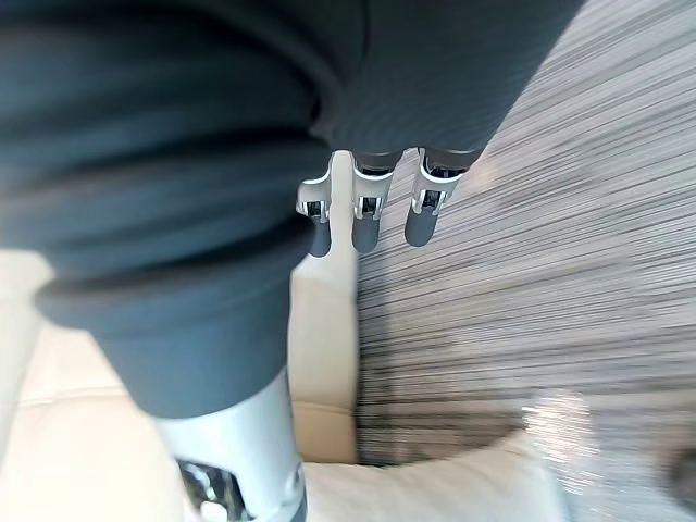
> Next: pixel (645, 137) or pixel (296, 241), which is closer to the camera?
Pixel (296, 241)
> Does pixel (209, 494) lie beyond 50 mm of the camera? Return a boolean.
True
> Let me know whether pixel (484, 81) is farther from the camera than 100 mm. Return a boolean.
False
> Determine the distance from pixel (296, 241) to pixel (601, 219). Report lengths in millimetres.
495 mm
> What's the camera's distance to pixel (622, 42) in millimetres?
462 mm
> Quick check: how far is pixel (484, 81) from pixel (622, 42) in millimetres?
619 mm
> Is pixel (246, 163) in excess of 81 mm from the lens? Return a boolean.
False
